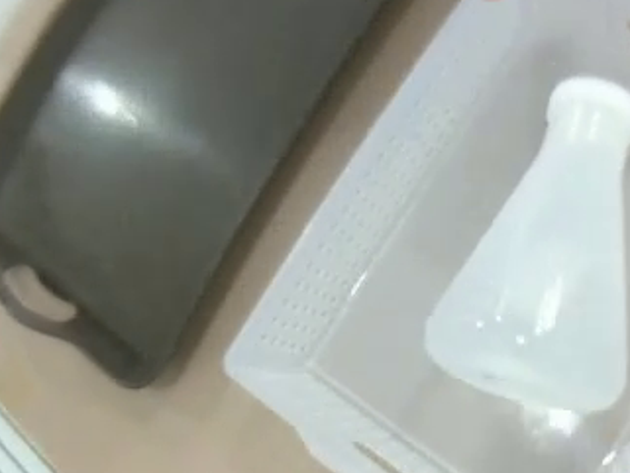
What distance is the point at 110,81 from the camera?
0.560 m

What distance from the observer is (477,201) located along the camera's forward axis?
1.381 ft

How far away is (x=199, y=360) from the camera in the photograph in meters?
0.474

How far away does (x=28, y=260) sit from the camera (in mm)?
553

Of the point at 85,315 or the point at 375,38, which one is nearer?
the point at 375,38

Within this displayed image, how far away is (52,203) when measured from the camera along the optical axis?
556 mm

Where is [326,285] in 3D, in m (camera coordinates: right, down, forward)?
(0.007, 0.028, 0.412)

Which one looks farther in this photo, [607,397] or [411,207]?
[411,207]

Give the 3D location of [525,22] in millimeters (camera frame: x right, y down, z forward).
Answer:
(127, -137, 422)

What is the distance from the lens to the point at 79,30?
0.586 metres

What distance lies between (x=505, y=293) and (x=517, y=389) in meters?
0.046

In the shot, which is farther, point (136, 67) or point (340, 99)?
point (136, 67)

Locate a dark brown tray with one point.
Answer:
(173, 81)

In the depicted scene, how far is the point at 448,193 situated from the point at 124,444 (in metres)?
0.285

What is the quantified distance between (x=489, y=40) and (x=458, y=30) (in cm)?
3.9

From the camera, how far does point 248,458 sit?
0.446m

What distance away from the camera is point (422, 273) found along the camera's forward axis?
0.425 m

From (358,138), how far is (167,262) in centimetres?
15.7
